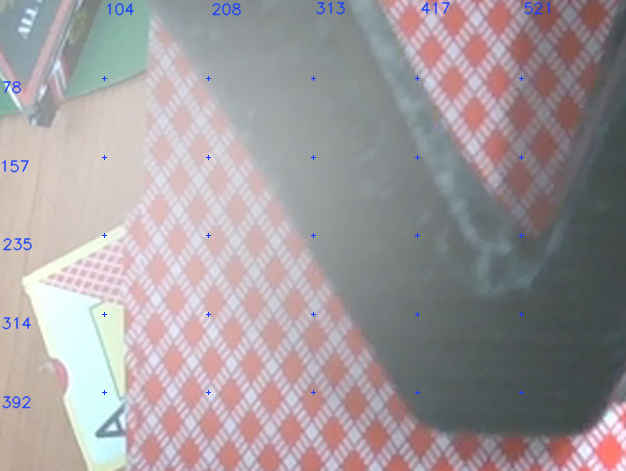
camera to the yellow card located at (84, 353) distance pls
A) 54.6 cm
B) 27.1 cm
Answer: B
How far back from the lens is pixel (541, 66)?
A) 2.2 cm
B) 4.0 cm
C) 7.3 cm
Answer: C
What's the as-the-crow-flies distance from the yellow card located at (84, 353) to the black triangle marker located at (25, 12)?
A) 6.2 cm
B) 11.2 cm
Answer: B
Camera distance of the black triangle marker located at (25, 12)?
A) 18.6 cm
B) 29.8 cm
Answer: B
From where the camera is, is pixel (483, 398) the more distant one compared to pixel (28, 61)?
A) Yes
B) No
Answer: B
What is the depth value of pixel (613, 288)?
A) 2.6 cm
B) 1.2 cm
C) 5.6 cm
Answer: C
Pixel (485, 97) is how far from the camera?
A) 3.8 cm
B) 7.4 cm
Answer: B
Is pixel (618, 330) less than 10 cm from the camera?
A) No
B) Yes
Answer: B
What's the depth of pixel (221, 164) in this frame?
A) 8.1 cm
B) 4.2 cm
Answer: A
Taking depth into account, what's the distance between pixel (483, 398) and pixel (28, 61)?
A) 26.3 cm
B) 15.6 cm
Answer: A
